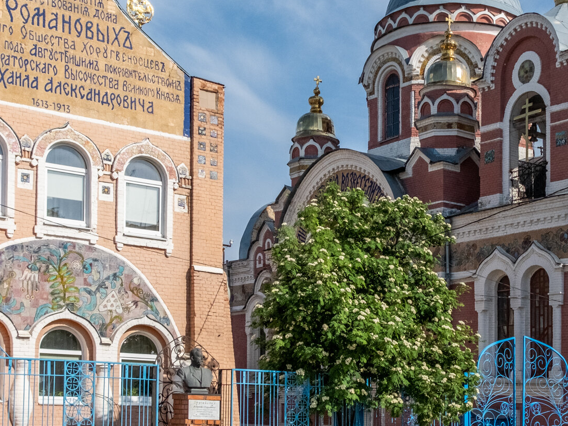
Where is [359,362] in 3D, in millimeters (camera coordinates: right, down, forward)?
(907, 1795, 13349)

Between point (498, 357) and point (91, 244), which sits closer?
point (91, 244)

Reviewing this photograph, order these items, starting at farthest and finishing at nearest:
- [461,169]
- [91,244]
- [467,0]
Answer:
1. [467,0]
2. [461,169]
3. [91,244]

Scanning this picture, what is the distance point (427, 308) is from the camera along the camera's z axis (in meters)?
14.6

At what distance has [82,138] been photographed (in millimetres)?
16725

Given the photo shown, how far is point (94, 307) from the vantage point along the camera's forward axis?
16.3 meters

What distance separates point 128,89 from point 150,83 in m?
0.42

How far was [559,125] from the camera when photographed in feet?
72.3

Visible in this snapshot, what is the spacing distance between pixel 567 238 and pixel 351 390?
30.8 ft

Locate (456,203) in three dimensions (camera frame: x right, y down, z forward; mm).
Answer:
(3798, -201, 24303)

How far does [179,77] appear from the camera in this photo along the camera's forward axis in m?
17.8

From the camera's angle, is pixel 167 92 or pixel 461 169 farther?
pixel 461 169

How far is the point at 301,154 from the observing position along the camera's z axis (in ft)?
106

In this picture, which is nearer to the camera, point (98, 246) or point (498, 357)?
point (98, 246)

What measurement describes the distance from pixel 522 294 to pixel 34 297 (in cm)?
1033

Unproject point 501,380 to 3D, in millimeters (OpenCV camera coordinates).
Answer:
(4222, 3254, 21395)

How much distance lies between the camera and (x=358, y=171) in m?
26.5

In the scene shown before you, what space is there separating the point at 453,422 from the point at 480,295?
922cm

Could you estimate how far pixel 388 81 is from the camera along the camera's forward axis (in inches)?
1197

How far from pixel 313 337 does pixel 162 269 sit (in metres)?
4.31

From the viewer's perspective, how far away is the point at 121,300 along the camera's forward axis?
1663cm

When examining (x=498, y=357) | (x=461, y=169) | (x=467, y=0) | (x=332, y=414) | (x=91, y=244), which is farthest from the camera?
(x=467, y=0)

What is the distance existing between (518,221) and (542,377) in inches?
129
